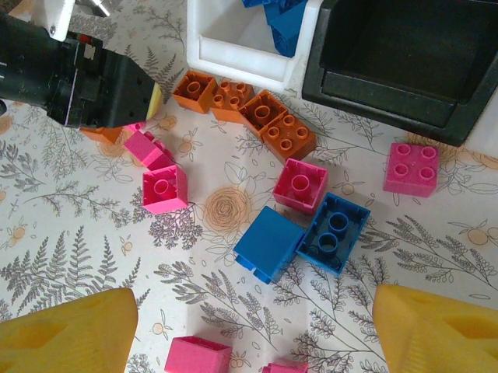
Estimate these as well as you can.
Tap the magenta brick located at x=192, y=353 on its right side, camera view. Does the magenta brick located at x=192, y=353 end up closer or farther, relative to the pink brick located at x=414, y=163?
farther

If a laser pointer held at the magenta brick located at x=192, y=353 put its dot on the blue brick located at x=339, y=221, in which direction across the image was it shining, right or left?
right

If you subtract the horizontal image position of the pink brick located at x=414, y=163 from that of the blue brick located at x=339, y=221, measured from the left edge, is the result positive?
no

